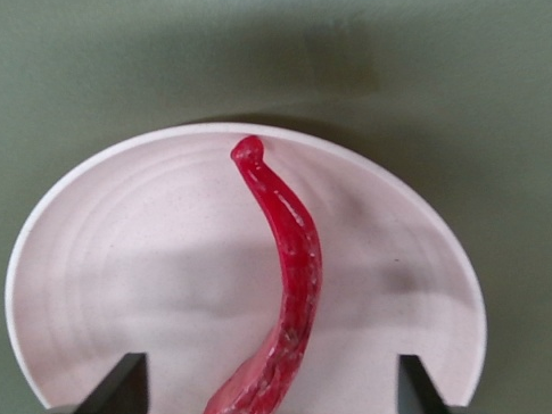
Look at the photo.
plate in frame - 1
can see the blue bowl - 0
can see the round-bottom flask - 0
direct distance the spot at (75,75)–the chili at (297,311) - 12.4 cm
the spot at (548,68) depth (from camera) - 15.3 cm
